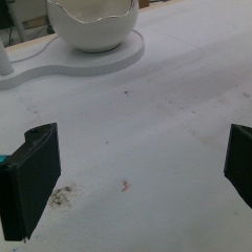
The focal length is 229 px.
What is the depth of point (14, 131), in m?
0.257
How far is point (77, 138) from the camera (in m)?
0.243
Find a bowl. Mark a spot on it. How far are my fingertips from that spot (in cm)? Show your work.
Where the fingertips would meet: pixel (140, 141), depth ≈ 11.4 cm
Bowl: pixel (91, 25), depth ≈ 30.4 cm
Forward = object depth - fingertip depth = 30.4 - 11.4 = 19.0 cm
Right of the fingertips ≈ -4.8 cm
Down from the fingertips ≈ -14.2 cm
Straight-line distance = √(forward² + right² + down²) = √(19.0² + (-4.8)² + (-14.2)²) = 24.2 cm
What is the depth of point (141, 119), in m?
0.260
